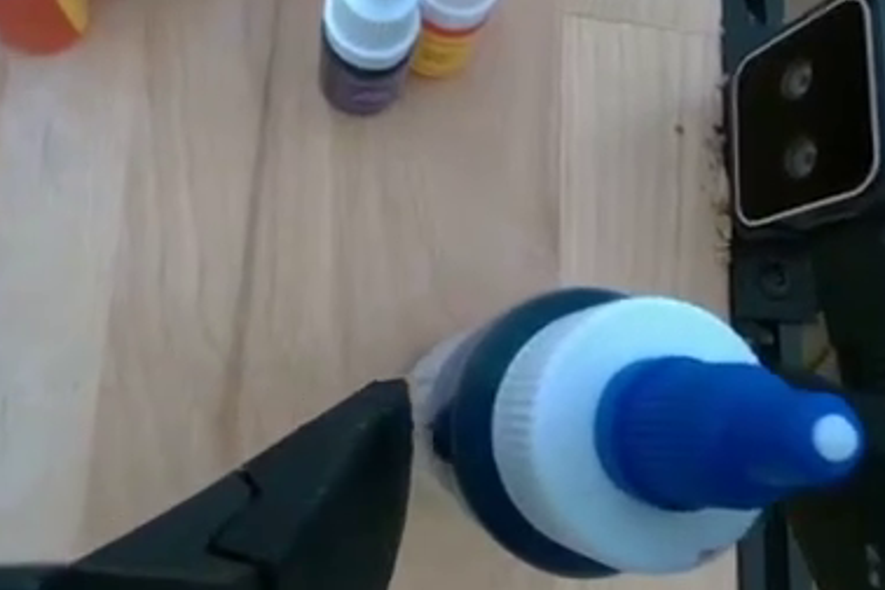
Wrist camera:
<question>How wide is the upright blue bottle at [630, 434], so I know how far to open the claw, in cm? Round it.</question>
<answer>4 cm</answer>
